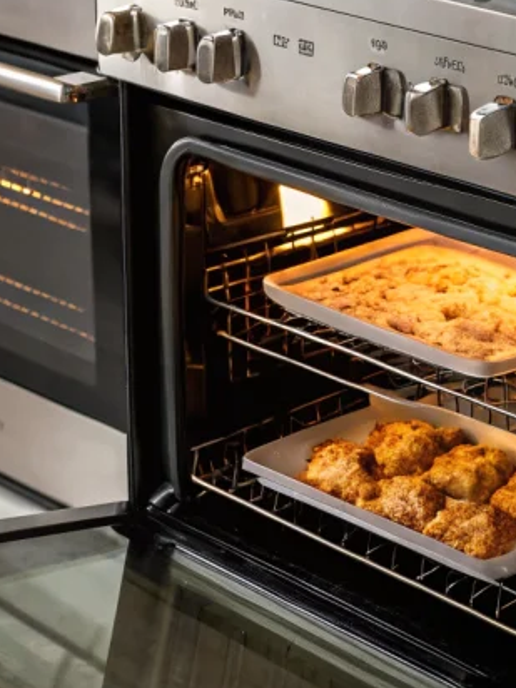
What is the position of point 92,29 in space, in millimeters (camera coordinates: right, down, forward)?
(-192, -365, 2139)

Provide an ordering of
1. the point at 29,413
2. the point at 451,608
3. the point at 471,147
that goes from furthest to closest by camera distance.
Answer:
1. the point at 29,413
2. the point at 451,608
3. the point at 471,147

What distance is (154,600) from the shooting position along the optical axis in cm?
187

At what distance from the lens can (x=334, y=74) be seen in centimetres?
180

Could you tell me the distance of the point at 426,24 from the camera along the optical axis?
169cm

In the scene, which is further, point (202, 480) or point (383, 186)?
point (202, 480)

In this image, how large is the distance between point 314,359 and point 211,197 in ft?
0.83

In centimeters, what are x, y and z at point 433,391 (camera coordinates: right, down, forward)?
(21, 6, 226)

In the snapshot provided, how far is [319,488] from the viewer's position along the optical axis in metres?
2.04

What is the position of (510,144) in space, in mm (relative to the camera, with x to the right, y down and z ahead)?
(224, -177, 1633)

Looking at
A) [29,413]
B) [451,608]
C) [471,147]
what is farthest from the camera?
[29,413]

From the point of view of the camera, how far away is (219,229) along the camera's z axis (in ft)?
6.98

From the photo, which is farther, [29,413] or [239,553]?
[29,413]

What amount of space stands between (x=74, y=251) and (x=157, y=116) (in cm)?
30

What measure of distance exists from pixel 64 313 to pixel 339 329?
0.51 metres

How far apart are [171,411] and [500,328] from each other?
43 cm

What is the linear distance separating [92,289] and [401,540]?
1.90 feet

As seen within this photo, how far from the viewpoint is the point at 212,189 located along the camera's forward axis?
6.92 feet

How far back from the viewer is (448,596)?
1919mm

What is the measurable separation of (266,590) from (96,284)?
515 mm

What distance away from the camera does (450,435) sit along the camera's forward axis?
2.10 meters

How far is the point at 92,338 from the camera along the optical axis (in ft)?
7.58
